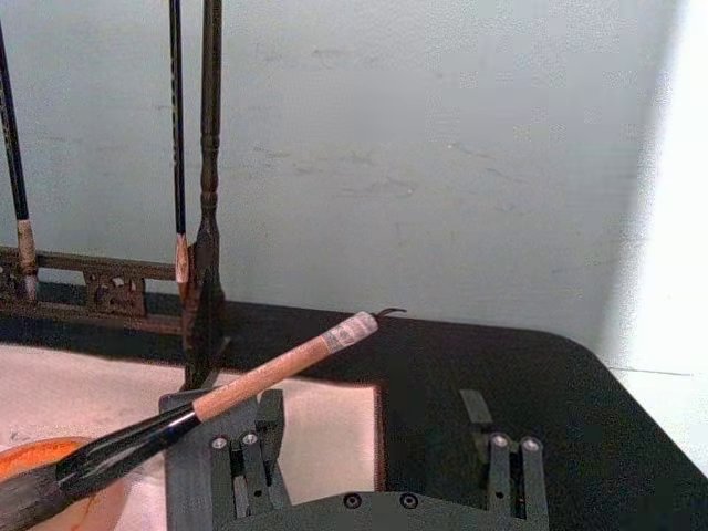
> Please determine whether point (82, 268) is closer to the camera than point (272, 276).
yes
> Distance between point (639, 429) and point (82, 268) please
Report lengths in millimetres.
471
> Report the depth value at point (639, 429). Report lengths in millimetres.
359
